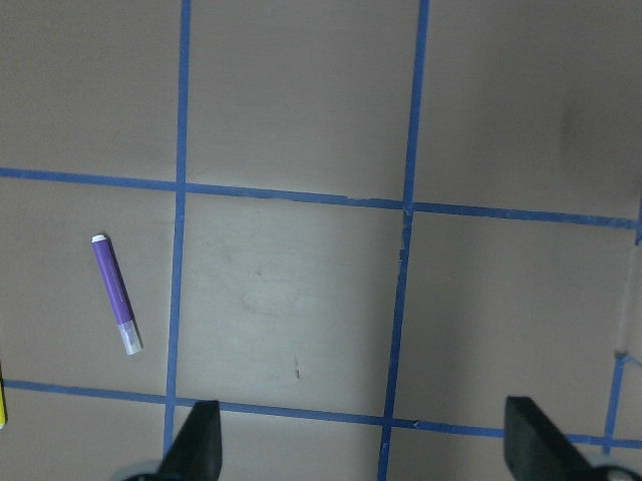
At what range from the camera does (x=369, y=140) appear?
48.4 centimetres

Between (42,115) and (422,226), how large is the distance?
42.0 centimetres

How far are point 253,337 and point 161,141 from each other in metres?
0.231

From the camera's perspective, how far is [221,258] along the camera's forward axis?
1.646ft

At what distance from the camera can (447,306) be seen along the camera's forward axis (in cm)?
49.9

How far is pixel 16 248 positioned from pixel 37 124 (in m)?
0.136

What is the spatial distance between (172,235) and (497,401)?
396mm

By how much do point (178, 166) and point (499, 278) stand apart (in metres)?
0.360

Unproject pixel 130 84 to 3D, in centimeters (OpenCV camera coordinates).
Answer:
(-20.1, -16.5, 48.6)

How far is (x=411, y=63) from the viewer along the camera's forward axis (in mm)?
474

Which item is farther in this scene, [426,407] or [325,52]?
[426,407]

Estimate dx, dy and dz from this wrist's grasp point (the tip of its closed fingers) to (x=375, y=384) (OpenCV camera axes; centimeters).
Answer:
(4.5, 9.9, 35.0)

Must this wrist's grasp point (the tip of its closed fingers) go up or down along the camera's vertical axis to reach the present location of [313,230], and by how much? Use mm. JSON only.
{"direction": "up", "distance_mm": 70}

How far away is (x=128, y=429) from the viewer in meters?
0.526

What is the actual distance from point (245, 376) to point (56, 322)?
21.8cm

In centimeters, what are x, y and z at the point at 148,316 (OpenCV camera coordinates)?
(-19.2, 8.1, 51.1)

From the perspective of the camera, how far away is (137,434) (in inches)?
20.73

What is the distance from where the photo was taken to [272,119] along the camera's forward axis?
485mm

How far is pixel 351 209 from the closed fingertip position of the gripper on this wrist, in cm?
34.4

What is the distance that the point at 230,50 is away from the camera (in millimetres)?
479

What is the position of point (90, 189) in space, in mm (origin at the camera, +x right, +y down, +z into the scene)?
(-250, -56, 499)

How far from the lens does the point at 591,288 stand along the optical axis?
0.491 m

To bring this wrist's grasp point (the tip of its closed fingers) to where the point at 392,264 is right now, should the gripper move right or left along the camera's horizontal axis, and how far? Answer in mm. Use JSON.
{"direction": "right", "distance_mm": 61}

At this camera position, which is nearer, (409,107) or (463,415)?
(409,107)
